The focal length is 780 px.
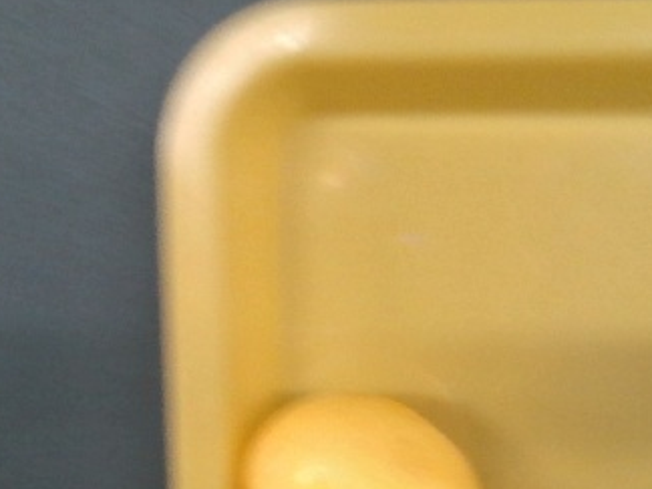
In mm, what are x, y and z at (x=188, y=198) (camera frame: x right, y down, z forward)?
(-34, -11, 195)

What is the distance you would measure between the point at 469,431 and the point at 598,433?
3.6cm

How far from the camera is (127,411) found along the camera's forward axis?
0.758ft

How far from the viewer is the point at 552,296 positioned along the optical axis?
214mm

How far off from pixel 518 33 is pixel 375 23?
35 millimetres

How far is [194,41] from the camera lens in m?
0.224

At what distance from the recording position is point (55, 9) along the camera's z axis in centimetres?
22.9

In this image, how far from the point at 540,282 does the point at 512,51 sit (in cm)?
6.1

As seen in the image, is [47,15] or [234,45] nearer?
[234,45]

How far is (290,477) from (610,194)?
114 millimetres

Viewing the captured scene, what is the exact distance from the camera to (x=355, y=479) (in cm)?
17.5

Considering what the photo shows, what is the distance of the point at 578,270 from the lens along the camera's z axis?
21.3 cm

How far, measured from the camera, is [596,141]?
0.212 meters

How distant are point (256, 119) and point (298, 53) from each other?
20mm

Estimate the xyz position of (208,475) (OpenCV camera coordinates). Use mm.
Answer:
(-31, 61, 199)

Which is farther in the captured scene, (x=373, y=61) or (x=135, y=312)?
(x=135, y=312)

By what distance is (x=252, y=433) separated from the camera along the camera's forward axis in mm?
207

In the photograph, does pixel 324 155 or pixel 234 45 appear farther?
pixel 324 155

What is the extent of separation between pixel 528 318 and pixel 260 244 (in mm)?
76

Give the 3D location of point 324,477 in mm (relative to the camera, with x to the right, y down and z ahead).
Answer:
(0, 54, 176)

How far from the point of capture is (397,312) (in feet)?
0.717
